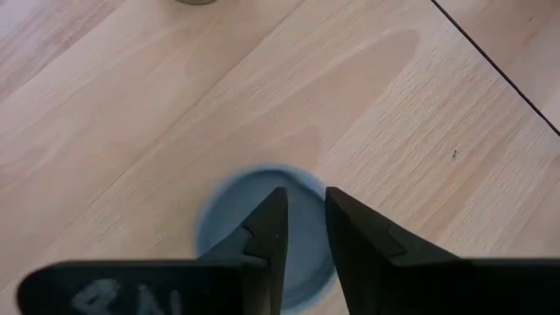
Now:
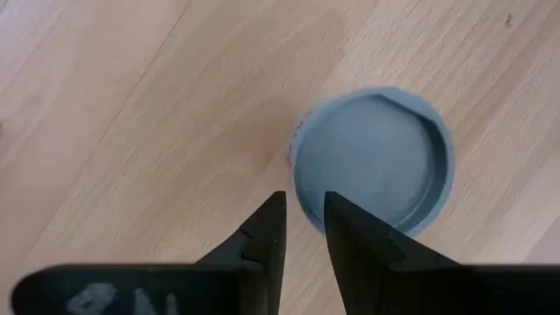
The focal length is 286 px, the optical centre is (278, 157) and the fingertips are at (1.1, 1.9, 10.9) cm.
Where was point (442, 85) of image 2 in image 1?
[399, 199]
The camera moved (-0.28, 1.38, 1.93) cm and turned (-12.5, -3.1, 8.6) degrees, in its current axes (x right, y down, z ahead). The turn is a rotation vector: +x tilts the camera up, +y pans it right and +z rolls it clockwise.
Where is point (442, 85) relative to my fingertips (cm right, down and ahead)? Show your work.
Same point in image 1: (399, 199)
Lens distortion: small
Without the rotation = (399, 199) rotated by (12.5, 3.1, -8.6) degrees = (418, 117)
Shift in y = 117 - 85 = 32 px
Pixels from centre = 117 - 157 = -40 px
Depth = (focal length · move down - pixels from centre · move ahead) / shift = (286 · 1.38 - (-40) · 1.93) / 32 = (394.68 - (-77.2)) / 32 = 471.88 / 32 = 14.7 cm
Right of the camera = (x - centre x) · depth / focal length = (442 - 278) · 14.7 / 286 = 8.4 cm
Down from the camera = (y - centre y) · depth / focal length = (85 - 157) · 14.7 / 286 = -3.7 cm
From the fingertips = (right, down, depth) - fingertips = (8.4, -3.7, 14.7) - (1.1, 1.9, 10.9) = (7.3, -5.6, 3.8) cm
Is that point where the fingertips would close? no
